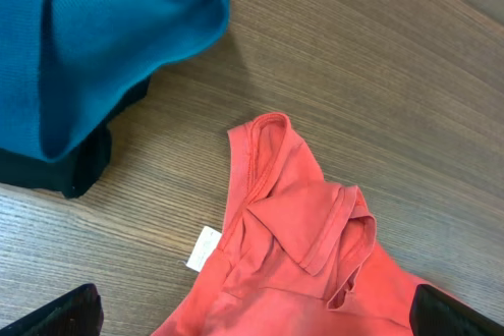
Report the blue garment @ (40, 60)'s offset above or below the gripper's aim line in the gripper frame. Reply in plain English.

According to the wrist camera, the blue garment @ (40, 60) sits relative to the claw's center line at 58 mm up.

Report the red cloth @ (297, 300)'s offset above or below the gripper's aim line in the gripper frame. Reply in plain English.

According to the wrist camera, the red cloth @ (297, 300) sits relative to the claw's center line at 108 mm down.

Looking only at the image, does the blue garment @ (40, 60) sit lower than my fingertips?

No.

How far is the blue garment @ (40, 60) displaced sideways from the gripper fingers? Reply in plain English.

The lateral offset of the blue garment @ (40, 60) from the gripper fingertips is 97 mm left.

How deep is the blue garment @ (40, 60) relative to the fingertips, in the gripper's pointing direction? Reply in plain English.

The along-axis distance from the fingertips to the blue garment @ (40, 60) works out to 84 mm.

